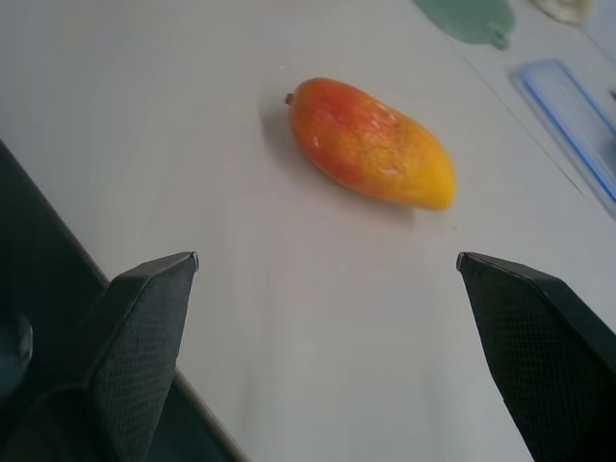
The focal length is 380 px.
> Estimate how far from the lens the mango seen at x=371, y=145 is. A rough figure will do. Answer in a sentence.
The distance from the camera to the mango seen at x=371, y=145 is 0.22 meters.
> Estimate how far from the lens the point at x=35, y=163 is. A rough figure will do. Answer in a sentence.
The distance from the camera to the point at x=35, y=163 is 0.20 meters.
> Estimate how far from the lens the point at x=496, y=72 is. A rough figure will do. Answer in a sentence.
The distance from the camera to the point at x=496, y=72 is 0.40 meters.
